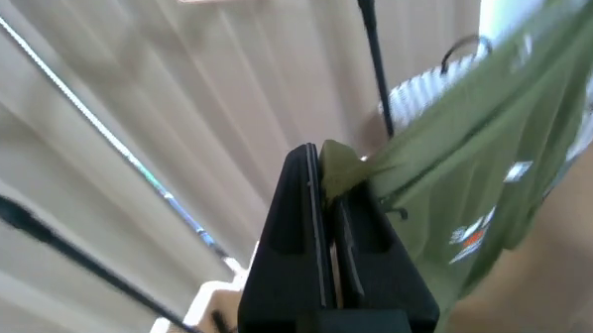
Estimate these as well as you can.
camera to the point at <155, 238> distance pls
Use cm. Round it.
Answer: 100
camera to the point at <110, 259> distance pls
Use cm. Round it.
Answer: 89
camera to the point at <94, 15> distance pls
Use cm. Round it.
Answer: 65
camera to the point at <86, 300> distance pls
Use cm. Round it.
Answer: 94
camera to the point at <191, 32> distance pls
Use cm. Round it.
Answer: 77
